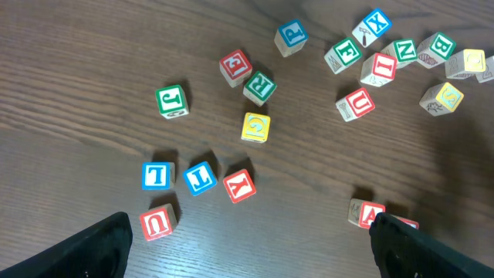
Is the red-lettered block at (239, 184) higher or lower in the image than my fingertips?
In the image, the red-lettered block at (239, 184) appears higher than the fingertips.
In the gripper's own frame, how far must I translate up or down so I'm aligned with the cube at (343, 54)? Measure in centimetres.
The up/down move of the end effector in its own frame that lines it up with the cube at (343, 54) is 3 cm up.
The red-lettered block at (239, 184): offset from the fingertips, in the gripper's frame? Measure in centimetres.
Move 1 cm to the left, 10 cm down and 16 cm forward.
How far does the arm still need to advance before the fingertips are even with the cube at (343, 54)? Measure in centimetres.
It's 25 cm.
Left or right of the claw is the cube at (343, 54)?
That's right.
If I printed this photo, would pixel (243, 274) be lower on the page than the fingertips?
Yes.
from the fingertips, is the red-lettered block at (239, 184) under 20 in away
Yes
